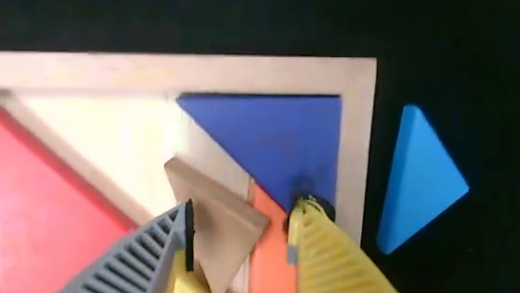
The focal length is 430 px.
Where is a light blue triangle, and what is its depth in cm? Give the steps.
Position in the image: (420, 176)
Edge pixels: (389, 177), (467, 193)
Apparent span = √((467 - 389)² + (193 - 177)²) = 80 px
True span ≈ 2.4 cm
Distance = focal length × true span / apparent span = 430 × 2.4 / 80 = 12.9 cm
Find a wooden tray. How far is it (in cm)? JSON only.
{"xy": [150, 71], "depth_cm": 11.6}
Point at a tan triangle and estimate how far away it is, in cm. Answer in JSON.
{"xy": [217, 237], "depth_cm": 12.7}
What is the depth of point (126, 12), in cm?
11.4
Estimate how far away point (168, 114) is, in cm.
12.4
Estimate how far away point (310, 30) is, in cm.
11.8
